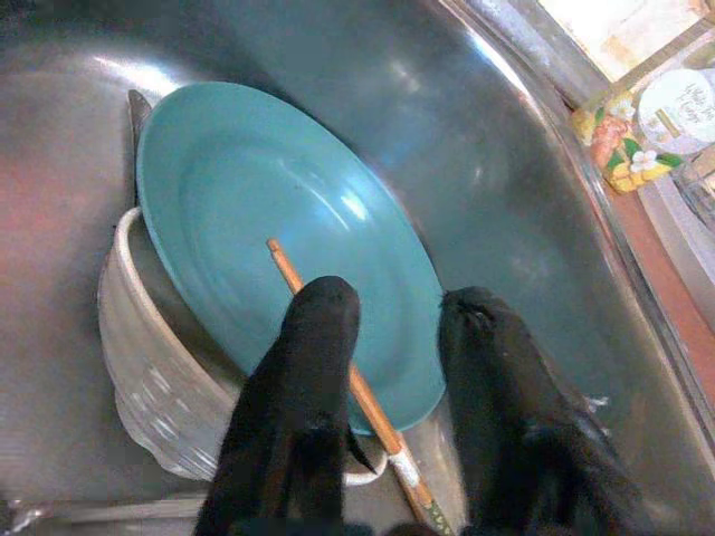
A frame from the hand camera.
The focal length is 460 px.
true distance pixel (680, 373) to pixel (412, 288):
6.6 in
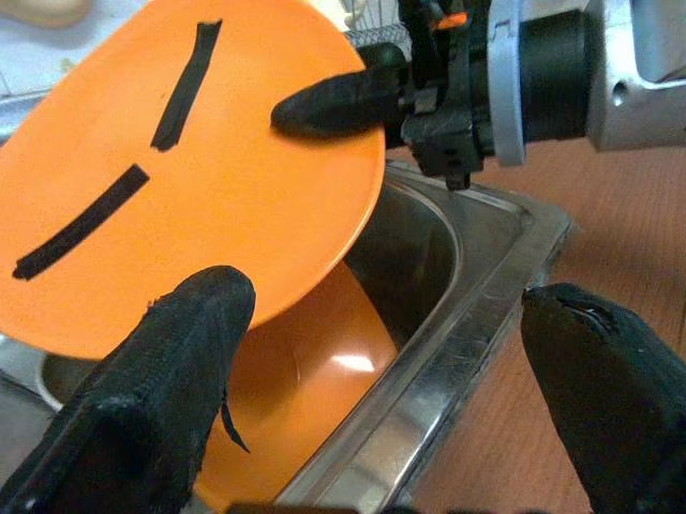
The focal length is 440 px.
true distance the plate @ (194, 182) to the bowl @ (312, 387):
6.3 in
